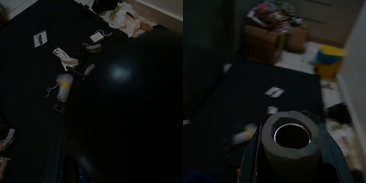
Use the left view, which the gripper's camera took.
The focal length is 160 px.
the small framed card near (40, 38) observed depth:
1078 mm
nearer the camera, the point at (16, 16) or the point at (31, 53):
the point at (31, 53)
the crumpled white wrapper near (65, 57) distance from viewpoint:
921 mm
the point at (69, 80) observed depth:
828 mm
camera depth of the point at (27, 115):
835 mm
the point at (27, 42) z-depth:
1107 mm
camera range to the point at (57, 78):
848 mm
